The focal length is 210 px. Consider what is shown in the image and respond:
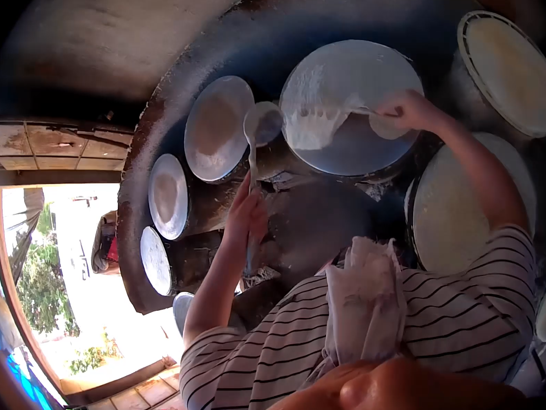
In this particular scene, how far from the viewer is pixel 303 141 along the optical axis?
1.608 ft

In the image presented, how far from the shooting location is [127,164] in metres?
0.881

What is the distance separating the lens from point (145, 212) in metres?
1.214

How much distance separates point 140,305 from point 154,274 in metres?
0.434

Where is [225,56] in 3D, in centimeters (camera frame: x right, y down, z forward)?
(-20.5, -59.9, 69.6)

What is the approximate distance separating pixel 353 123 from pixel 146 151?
985 millimetres

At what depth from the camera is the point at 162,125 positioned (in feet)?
2.869

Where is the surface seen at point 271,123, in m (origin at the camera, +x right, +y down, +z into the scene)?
(-0.005, -0.179, 0.445)

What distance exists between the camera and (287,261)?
1.615 m

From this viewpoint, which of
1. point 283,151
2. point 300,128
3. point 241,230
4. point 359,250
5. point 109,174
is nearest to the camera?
point 359,250

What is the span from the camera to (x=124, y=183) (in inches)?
36.82

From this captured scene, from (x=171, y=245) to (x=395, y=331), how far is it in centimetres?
95.8

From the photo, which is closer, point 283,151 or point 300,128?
point 300,128

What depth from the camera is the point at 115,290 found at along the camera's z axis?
4.277 feet

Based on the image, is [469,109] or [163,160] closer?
[469,109]

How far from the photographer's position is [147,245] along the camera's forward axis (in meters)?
1.010

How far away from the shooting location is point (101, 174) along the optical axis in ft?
6.382

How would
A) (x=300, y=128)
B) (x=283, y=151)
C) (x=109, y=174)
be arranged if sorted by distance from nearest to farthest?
(x=300, y=128) → (x=283, y=151) → (x=109, y=174)

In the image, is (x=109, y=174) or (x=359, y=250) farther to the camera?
(x=109, y=174)

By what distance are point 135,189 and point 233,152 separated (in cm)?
78.0

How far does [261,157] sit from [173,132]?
0.568 meters

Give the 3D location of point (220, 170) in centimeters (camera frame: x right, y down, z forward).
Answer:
(-16.9, -10.9, 66.3)

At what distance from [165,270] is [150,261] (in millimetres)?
175
